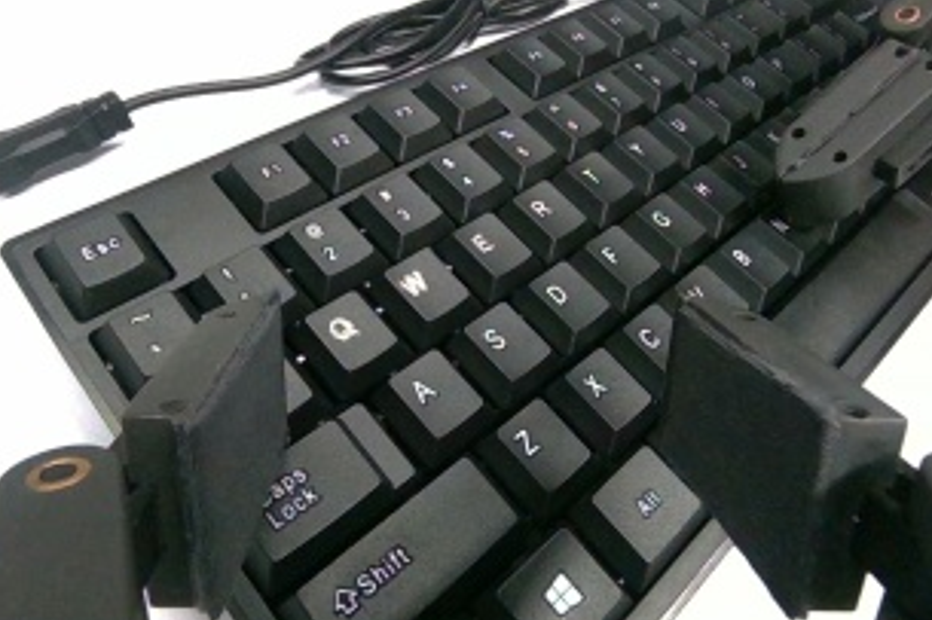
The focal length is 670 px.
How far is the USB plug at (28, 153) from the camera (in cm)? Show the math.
True size ≈ 1.1 cm
Edges: (18, 128), (36, 173)
Size in the image = √((36 − 18)² + (173 − 128)²) = 48 px
Depth = focal length × true size / size in the image = 670 × 1.1 / 48 = 15.4 cm
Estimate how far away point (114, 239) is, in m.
0.127
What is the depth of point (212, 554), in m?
0.068
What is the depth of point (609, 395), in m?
0.129
